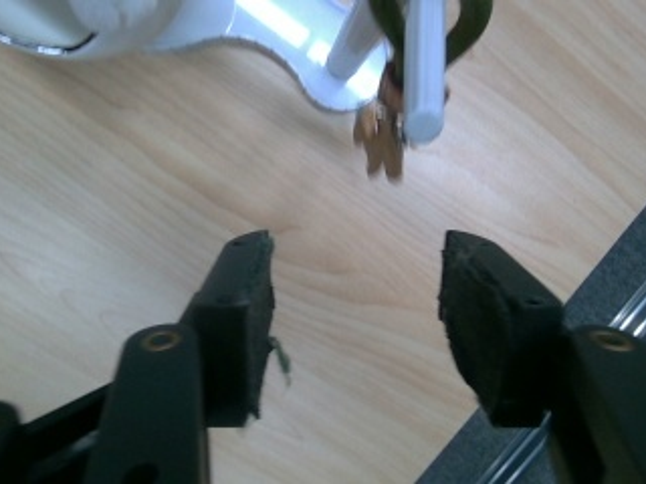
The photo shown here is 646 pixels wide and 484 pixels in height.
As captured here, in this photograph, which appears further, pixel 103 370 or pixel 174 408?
pixel 103 370

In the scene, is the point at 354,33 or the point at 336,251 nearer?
the point at 354,33

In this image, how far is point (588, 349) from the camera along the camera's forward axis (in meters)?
0.07

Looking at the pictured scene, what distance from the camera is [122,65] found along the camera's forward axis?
0.885 ft

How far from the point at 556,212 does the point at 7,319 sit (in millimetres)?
391

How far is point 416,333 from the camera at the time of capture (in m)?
0.32

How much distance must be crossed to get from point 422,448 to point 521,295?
1.039ft

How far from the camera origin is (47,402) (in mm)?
315

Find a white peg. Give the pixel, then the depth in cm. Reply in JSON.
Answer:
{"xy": [424, 75], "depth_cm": 7.9}

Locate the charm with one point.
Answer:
[382, 142]

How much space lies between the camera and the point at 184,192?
289 millimetres

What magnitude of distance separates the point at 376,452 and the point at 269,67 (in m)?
0.29

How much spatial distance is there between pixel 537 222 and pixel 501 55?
0.12m

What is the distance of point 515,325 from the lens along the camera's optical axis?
0.07 m

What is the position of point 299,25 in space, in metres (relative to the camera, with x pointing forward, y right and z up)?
(0.259, -0.014, 0.129)

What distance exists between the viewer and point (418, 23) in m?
0.08

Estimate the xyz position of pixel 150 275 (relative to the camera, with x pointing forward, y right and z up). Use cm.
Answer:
(30.0, -11.8, -2.3)

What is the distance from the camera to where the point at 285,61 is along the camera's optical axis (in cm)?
26.5

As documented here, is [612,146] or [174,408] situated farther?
[612,146]
